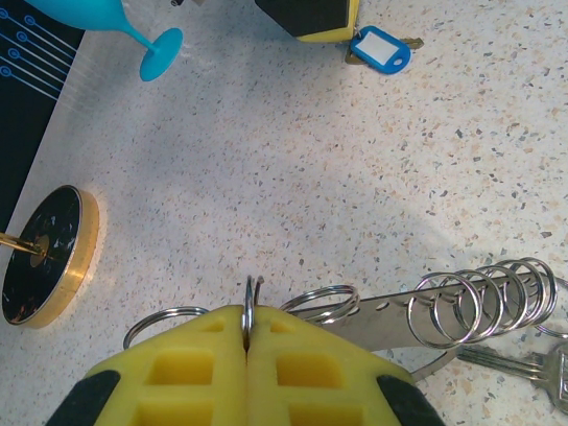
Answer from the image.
**Question:** Which way, left or right, should the blue-tagged key at column 380, row 48 be pushed, as seen from the camera, to bring it to the middle of the picture?
A: left B: right
**Answer:** A

**Question:** Using a camera frame where z increases straight out from the lens, is the z value of the silver key at column 540, row 371 larger than that of the blue-tagged key at column 380, row 48?
A: no B: yes
**Answer:** A

**Question:** Which direction, right or left, must x grow across the image so that the blue-tagged key at column 380, row 48 gets a smaller x than the silver key at column 540, row 371?
A: right B: left
**Answer:** A

**Question:** If the two objects were actually the same size, which would look smaller in the image, the blue-tagged key at column 380, row 48 or the silver key at column 540, row 371?
A: the blue-tagged key B: the silver key
**Answer:** A

**Question:** Which side should I shove the silver key at column 540, row 371 from, left or right, so it slides out of the frame across the closer side edge?
A: left B: right
**Answer:** A

